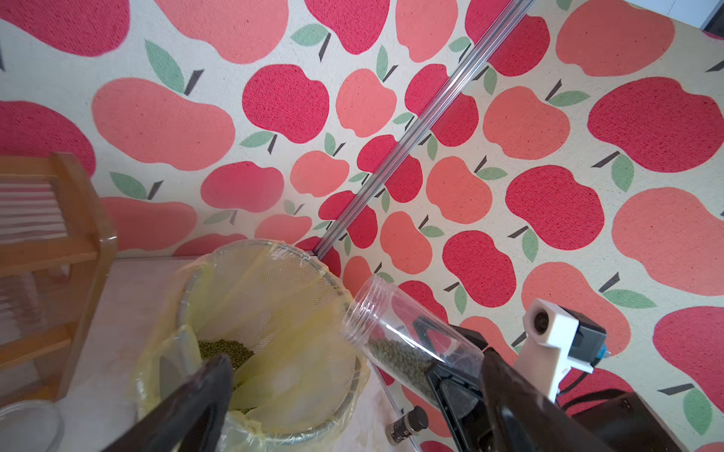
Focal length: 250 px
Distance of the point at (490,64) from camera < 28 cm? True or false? False
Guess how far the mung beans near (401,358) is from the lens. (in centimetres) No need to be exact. The picture puts the mung beans near (401,358) at a depth of 21 cm.
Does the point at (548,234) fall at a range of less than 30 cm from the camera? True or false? False
